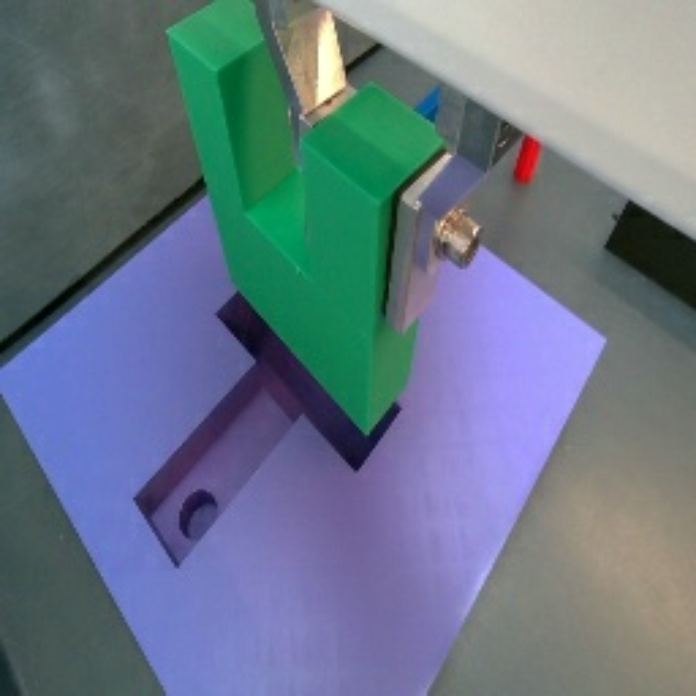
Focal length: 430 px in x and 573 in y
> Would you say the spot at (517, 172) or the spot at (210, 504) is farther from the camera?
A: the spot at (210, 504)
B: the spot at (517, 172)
B
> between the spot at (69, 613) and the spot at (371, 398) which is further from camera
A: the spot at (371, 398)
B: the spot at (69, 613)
B
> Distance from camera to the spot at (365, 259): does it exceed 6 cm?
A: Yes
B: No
A
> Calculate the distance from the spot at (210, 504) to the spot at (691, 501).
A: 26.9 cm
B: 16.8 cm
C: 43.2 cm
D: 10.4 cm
A
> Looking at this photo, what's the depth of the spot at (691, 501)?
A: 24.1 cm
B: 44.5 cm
A
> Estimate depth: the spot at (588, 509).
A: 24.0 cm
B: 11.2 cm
A
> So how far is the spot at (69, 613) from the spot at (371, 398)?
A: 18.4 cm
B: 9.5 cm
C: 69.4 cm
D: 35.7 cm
A
